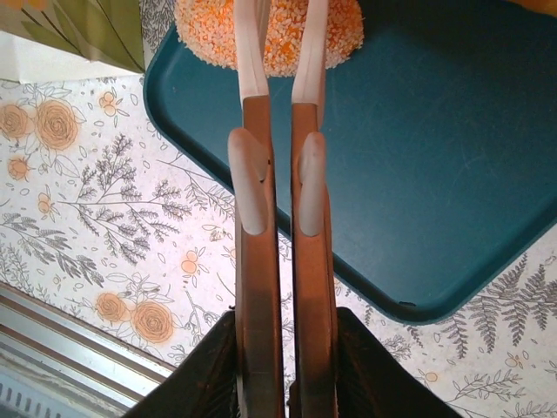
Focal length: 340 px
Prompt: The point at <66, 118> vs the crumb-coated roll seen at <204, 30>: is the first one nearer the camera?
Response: No

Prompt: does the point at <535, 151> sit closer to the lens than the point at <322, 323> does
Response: No

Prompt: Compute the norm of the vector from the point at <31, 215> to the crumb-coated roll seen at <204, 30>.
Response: 229 millimetres

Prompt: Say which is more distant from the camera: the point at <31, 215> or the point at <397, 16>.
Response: The point at <31, 215>

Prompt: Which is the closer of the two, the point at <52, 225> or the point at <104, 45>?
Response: The point at <104, 45>

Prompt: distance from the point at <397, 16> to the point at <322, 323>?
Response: 203 millimetres

